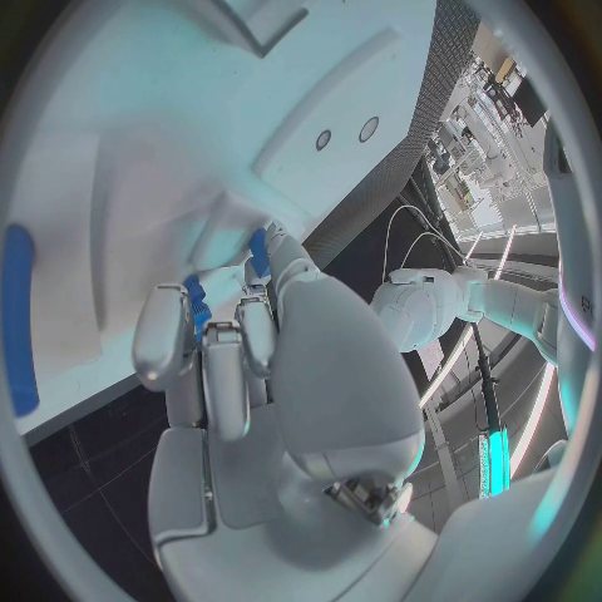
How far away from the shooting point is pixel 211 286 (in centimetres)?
16.0

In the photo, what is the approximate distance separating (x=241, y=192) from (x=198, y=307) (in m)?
0.08

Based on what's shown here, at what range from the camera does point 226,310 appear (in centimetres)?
24.3

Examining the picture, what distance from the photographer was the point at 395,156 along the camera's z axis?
20.6cm

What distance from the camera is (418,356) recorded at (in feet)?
3.11

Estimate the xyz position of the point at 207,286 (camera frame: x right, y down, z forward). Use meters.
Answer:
(-0.088, -0.011, 0.154)

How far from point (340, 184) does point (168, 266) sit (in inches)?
6.75

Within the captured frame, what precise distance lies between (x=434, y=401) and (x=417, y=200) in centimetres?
320.6

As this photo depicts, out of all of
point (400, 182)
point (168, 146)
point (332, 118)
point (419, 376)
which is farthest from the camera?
point (419, 376)

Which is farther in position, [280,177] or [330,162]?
[330,162]

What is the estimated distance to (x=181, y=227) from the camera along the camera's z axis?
0.08 metres

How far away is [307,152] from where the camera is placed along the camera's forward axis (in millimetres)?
92

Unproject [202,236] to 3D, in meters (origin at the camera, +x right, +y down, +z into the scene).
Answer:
(-0.060, -0.033, 0.097)

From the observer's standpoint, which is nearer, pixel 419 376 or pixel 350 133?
pixel 350 133

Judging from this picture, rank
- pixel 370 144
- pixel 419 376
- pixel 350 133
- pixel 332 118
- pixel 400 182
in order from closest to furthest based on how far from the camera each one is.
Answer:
pixel 332 118 < pixel 350 133 < pixel 370 144 < pixel 400 182 < pixel 419 376

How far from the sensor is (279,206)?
13.1 centimetres

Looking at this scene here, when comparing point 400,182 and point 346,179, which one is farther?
point 400,182

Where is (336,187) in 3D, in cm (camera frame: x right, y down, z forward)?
(4.3, -9.6, 16.2)

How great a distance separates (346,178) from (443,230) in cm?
64.2

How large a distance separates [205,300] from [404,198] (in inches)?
29.31

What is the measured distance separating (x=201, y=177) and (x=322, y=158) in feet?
0.28

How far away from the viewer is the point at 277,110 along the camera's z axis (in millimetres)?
63

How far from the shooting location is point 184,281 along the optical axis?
0.388 ft
